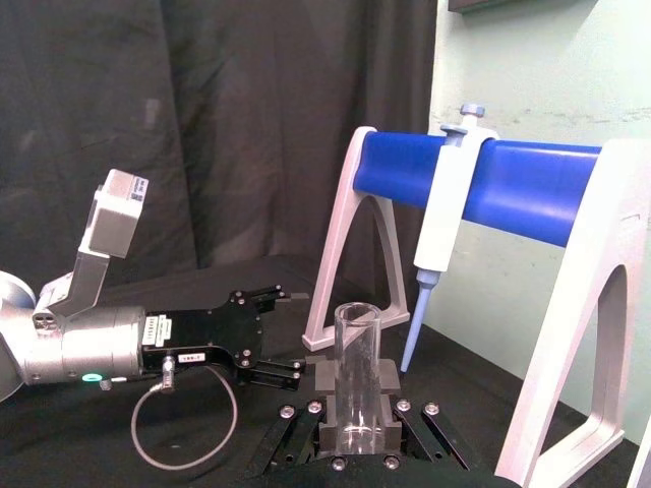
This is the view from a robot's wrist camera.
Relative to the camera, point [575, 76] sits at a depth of 24 inches.
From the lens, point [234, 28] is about 26 inches away.
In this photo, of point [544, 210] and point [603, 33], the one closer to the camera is point [544, 210].
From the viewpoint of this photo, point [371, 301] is 26 inches away.
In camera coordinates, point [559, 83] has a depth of 25 inches.
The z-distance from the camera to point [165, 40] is 24 inches.
